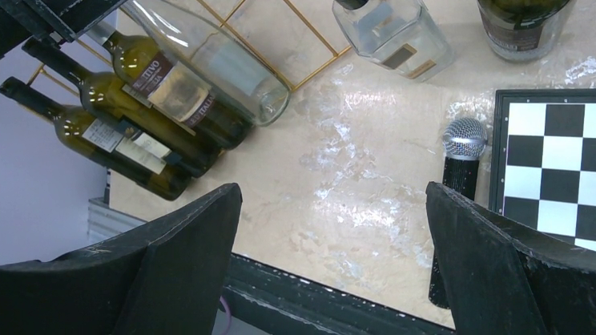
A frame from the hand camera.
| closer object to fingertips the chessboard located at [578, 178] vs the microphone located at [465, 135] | the microphone |
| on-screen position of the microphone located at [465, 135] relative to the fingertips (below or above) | above |
